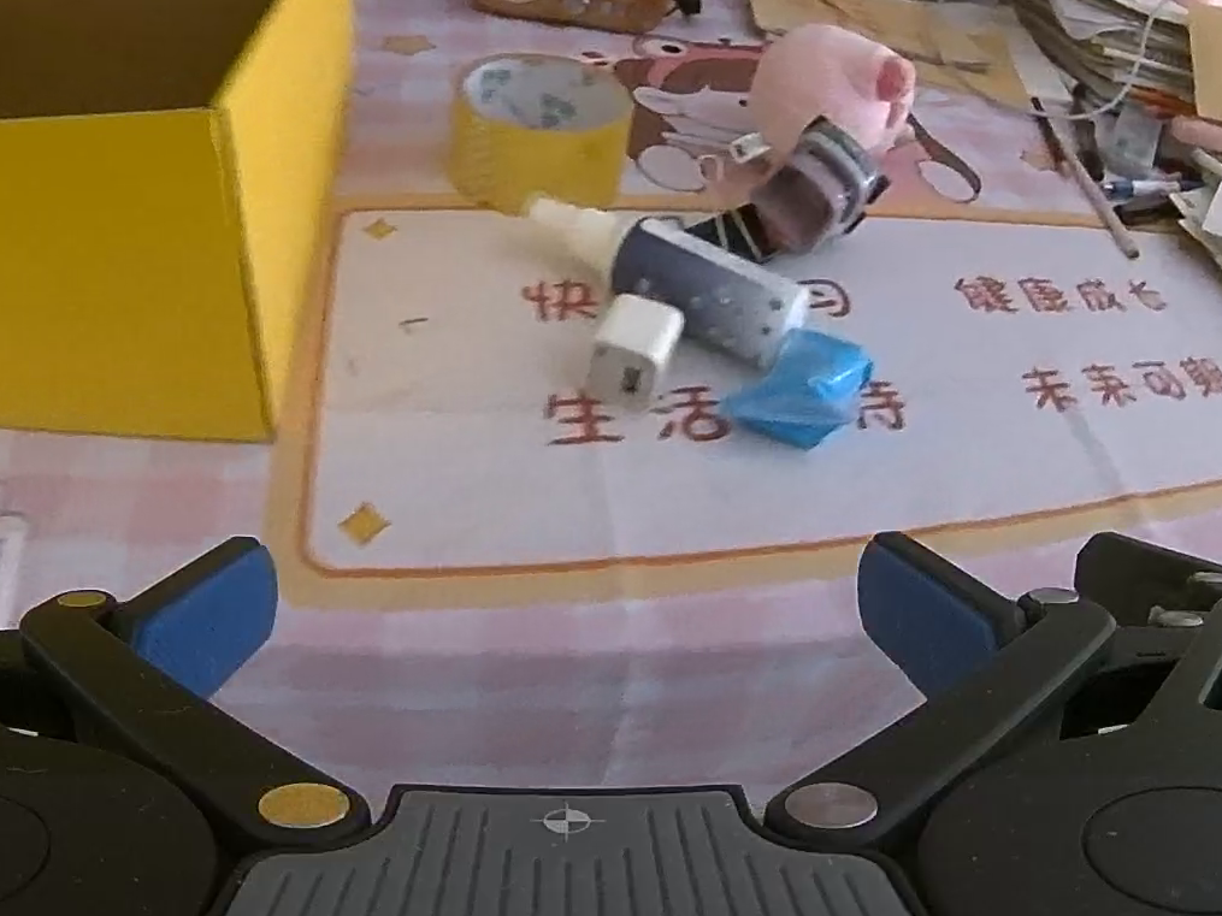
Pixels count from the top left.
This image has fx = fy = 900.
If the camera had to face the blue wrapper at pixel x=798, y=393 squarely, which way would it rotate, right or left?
Right
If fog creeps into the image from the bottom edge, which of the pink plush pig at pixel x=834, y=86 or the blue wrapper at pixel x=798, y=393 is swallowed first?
The blue wrapper
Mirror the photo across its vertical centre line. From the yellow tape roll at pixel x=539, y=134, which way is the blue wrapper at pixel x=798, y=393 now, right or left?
Left
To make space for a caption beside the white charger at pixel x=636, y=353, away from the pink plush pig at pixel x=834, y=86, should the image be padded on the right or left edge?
Left
